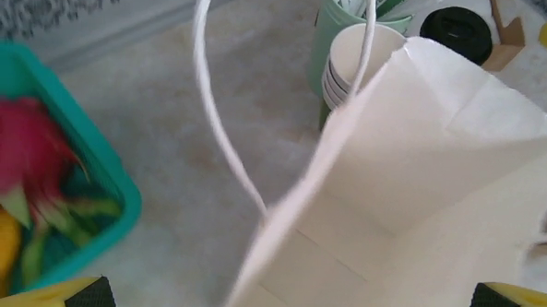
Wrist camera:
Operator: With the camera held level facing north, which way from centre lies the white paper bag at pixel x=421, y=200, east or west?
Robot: east
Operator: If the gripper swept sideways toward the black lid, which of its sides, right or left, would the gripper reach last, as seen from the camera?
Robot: right
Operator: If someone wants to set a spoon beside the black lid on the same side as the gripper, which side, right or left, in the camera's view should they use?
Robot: left
